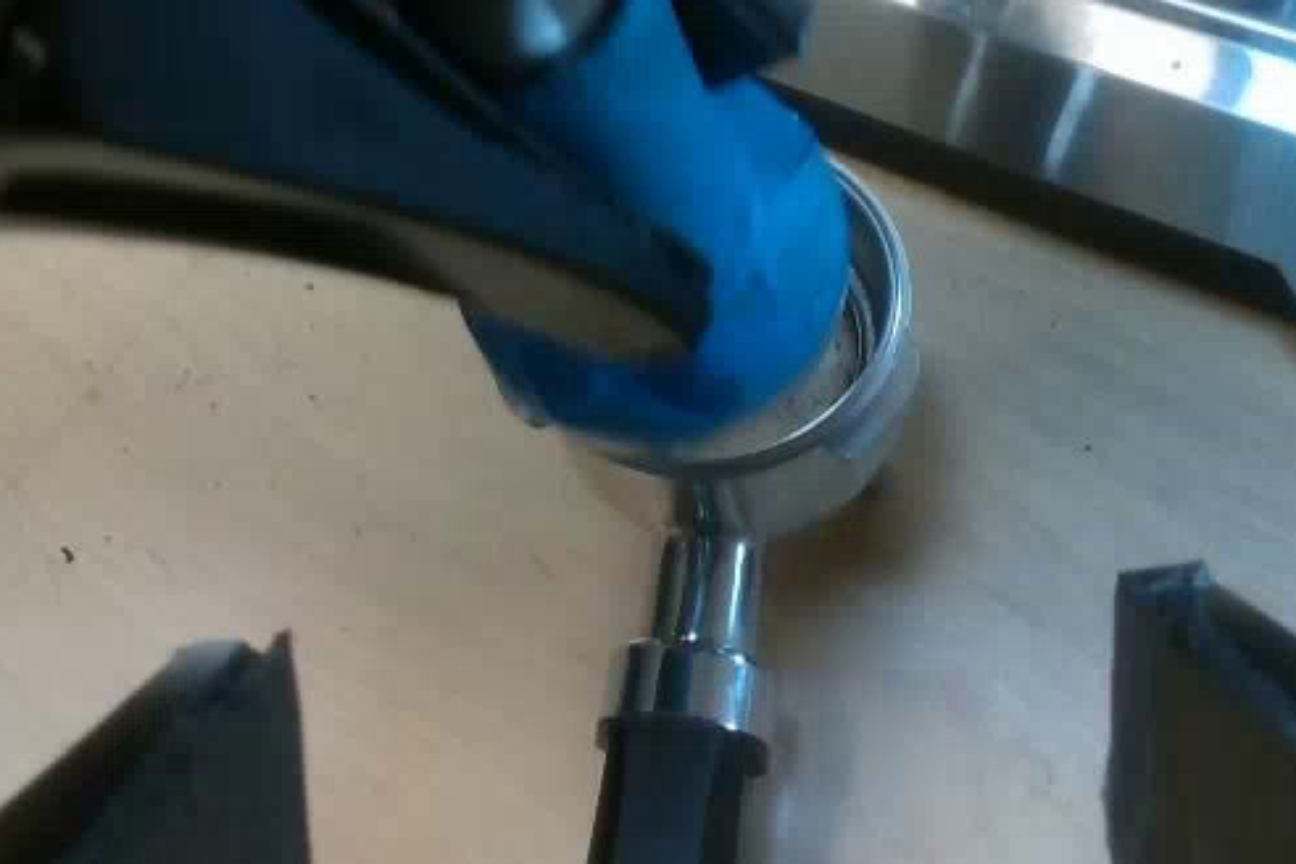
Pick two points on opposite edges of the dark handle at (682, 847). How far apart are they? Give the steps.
Actual span ≈ 2.0 cm
Edges: (593, 834), (736, 856)
Span in the image = sqrt((736 - 593)^2 + (856 - 834)^2) = 145 px
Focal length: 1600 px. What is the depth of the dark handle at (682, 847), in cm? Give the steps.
Distance from the camera = focal length * actual span / span in the image = 1600 * 2.0 / 145 = 22.1 cm
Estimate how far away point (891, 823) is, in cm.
25.5
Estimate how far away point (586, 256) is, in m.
0.16
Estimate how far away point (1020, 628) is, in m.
0.27
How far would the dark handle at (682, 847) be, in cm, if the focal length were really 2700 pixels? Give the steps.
Distance from the camera = focal length * actual span / span in the image = 2700 * 2.0 / 145 = 37.2 cm
